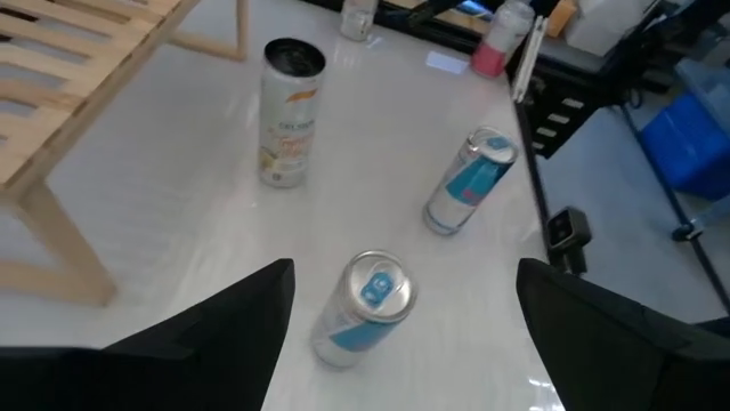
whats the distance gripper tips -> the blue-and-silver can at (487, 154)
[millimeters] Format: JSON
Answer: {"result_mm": 272}
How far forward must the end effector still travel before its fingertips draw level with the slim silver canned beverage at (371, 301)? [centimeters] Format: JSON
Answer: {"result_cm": 10.2}
